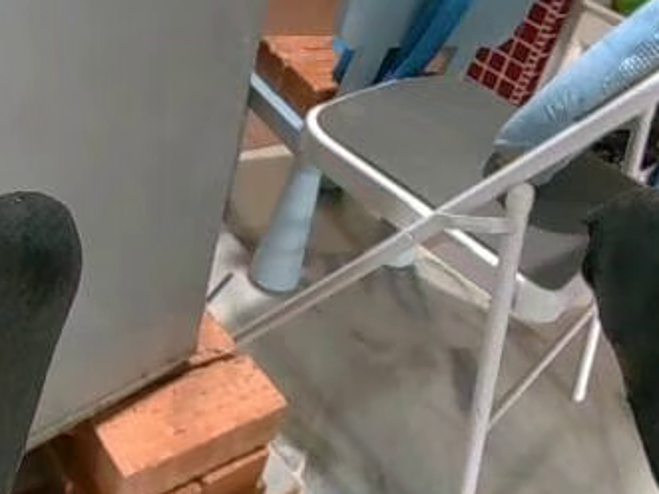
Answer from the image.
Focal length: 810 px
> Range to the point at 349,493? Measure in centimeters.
108.3
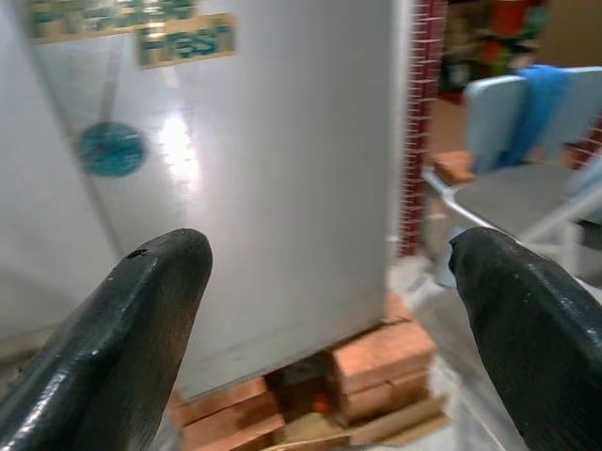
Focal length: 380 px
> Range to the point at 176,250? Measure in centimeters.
8.5
